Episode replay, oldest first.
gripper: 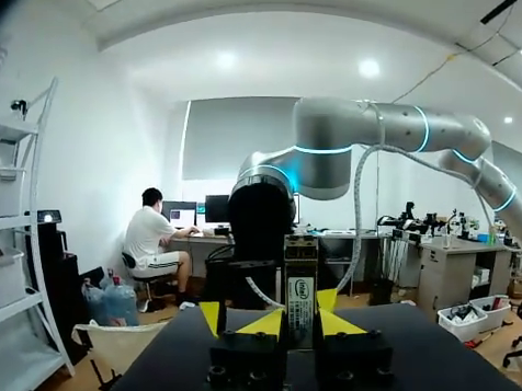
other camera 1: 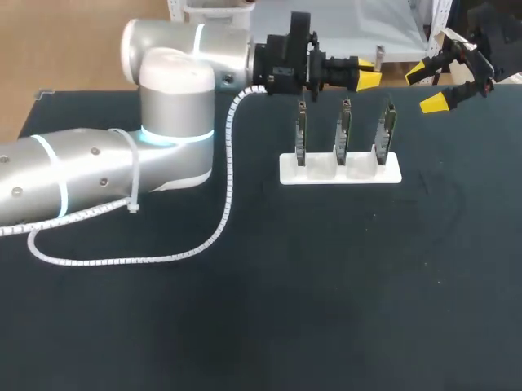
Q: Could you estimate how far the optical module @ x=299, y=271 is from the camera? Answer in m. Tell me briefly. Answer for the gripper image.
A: That's 0.10 meters.
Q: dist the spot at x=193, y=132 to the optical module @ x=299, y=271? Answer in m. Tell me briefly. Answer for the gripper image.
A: 3.40 meters
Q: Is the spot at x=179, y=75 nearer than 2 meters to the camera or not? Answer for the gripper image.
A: no
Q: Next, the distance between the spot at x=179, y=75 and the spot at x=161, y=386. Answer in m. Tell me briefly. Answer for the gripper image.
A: Just about 2.98 meters.
